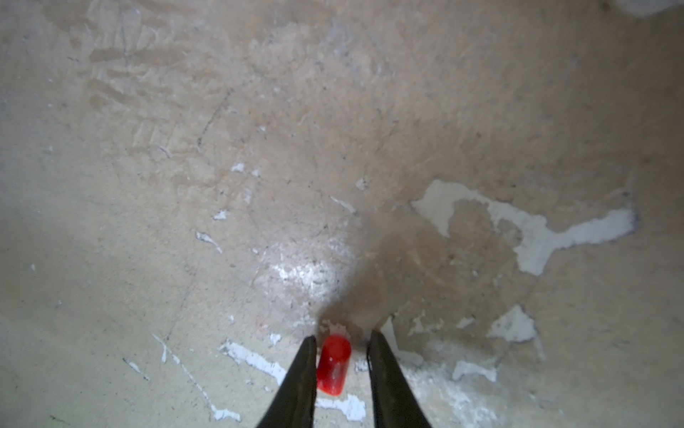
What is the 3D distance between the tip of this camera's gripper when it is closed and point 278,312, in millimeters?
30

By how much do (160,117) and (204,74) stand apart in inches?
0.96

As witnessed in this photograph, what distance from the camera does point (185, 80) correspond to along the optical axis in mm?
84

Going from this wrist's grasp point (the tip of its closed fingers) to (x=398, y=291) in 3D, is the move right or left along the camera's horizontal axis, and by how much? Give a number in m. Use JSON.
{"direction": "right", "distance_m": 0.021}

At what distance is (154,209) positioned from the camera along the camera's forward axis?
3.93 inches

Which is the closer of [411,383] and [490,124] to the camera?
[490,124]

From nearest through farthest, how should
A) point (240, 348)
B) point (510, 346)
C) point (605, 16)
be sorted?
point (605, 16) < point (510, 346) < point (240, 348)

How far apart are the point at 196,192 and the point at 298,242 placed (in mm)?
45

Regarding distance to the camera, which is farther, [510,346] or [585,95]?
[510,346]

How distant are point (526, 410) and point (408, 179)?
95 millimetres

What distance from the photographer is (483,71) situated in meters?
0.07

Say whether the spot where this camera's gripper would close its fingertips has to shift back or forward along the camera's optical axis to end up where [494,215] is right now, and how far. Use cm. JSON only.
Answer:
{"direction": "back", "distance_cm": 1.8}

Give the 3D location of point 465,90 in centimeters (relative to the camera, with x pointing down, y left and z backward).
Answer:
(-3.4, -3.7, -7.0)

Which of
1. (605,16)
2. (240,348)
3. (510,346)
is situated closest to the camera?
(605,16)

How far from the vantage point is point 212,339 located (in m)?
0.11

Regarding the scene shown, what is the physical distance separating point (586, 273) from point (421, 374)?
65 millimetres

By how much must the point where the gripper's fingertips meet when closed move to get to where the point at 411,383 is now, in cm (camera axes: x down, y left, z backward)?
(1.4, -2.8, -0.3)

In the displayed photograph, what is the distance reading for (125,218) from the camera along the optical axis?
104 mm

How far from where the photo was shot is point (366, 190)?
0.08 meters

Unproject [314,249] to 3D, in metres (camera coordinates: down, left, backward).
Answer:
(0.013, 0.010, -0.091)

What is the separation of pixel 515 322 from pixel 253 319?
0.10 metres

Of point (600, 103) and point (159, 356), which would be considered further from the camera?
point (159, 356)

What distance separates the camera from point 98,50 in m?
0.09

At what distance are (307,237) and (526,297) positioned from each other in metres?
0.08

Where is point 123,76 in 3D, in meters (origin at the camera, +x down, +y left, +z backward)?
(-0.047, 0.080, -0.088)

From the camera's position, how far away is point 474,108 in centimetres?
7.1

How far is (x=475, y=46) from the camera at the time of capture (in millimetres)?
67
